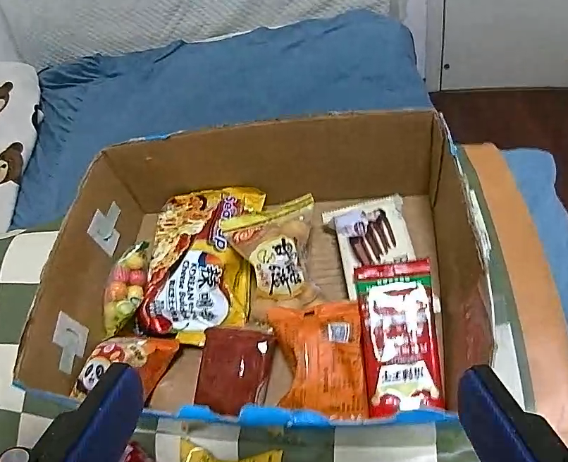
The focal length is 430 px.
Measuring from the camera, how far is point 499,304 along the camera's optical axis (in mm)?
315

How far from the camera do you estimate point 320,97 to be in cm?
112.4

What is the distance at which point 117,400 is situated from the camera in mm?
92

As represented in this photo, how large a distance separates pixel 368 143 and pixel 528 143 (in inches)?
58.72

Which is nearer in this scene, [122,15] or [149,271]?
[149,271]

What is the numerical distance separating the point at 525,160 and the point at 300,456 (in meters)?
0.400

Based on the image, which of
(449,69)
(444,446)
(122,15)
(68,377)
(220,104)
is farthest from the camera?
(449,69)

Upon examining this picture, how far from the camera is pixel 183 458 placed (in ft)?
0.961

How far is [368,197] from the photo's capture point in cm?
41.9

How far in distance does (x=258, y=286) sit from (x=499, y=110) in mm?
1726

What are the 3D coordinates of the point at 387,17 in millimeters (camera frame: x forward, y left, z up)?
(1365, -354, 747)

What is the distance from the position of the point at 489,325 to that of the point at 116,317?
11.88 inches

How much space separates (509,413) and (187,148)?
35.8 centimetres

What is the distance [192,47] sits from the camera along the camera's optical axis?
4.686 feet

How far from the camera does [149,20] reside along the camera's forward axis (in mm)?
1434

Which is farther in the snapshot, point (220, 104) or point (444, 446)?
point (220, 104)

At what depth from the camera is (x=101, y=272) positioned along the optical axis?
39.2 centimetres

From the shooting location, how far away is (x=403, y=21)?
1513 mm

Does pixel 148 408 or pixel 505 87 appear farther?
pixel 505 87

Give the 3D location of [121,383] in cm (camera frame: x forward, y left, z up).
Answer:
(9.5, 3.9, -3.6)

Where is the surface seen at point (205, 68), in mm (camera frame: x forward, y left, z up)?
(1326, 255, 527)

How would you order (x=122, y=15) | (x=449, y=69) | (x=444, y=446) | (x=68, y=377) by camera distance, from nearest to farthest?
1. (x=444, y=446)
2. (x=68, y=377)
3. (x=122, y=15)
4. (x=449, y=69)

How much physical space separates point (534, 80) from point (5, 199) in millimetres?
2154
